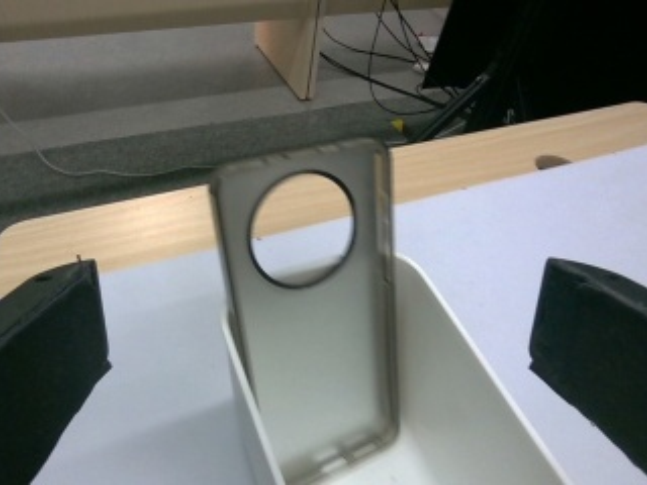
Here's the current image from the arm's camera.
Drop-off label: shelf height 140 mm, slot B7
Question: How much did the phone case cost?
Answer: I can't tell the phone case's price from the photo.

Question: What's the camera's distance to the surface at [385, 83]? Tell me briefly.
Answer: 1.973 m or so.

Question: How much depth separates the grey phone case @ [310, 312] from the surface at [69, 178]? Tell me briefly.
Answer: 1.125 m farther.

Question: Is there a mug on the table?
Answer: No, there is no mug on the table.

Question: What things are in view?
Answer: A translucent grey phone case in a white bin, a wooden table with a pale sheet on it, dark gripper fingers, and cables on the floor behind.

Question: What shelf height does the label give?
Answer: 140 mm

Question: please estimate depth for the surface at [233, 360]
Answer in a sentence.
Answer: It's about 0.165 m away.

